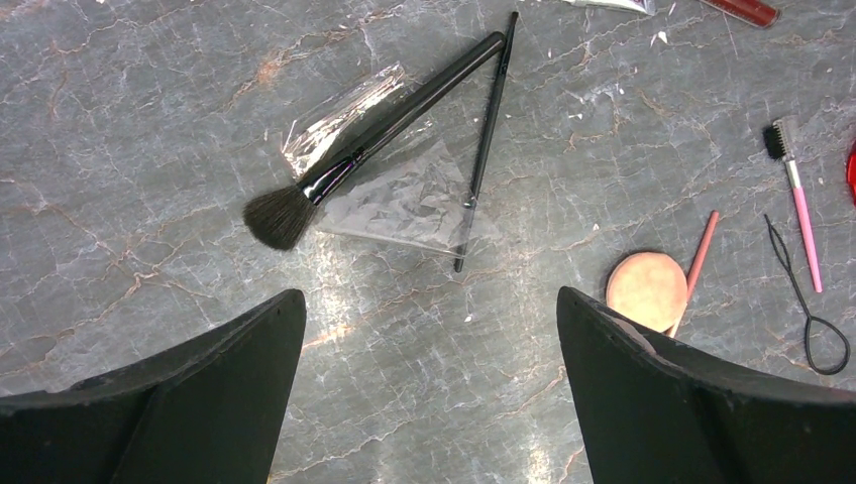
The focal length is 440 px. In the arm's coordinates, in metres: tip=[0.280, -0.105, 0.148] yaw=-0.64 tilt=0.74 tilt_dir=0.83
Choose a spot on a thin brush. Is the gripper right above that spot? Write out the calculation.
Thin brush: pixel (779, 135)
Spot straight below the gripper: (412, 241)
Offset right in the picture ~ 0.250 m
Offset up in the picture ~ 0.069 m
Picture right, in the arm's axes = (cos(yaw), sin(yaw)) = (cos(-0.64), sin(-0.64)) = (0.802, -0.597)
Picture up, in the arm's axes = (-sin(yaw), cos(yaw)) = (0.597, 0.802)
Move = offset right * picture right + offset up * picture up = 0.250 * (0.802, -0.597) + 0.069 * (0.597, 0.802) = (0.242, -0.094) m
New position = tip + move = (0.280, -0.105) + (0.242, -0.094) = (0.522, -0.199) m
Length of the move = sqrt(0.242**2 + (-0.094)**2) = 0.260 m
Lined up (within 0.02 m)? 0.260 >= 0.02, so no
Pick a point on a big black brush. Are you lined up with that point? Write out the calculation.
Big black brush: pixel (281, 211)
Spot straight below the gripper: (412, 241)
Offset right in the picture ~ -0.078 m
Offset up in the picture ~ 0.023 m
Picture right, in the arm's axes = (cos(yaw), sin(yaw)) = (cos(-0.64), sin(-0.64)) = (0.802, -0.597)
Picture up, in the arm's axes = (-sin(yaw), cos(yaw)) = (0.597, 0.802)
Move = offset right * picture right + offset up * picture up = -0.078 * (0.802, -0.597) + 0.023 * (0.597, 0.802) = (-0.049, 0.065) m
New position = tip + move = (0.280, -0.105) + (-0.049, 0.065) = (0.231, -0.040) m
Length of the move = sqrt((-0.049)**2 + 0.065**2) = 0.081 m
Lined up (within 0.02 m)? 0.081 >= 0.02, so no
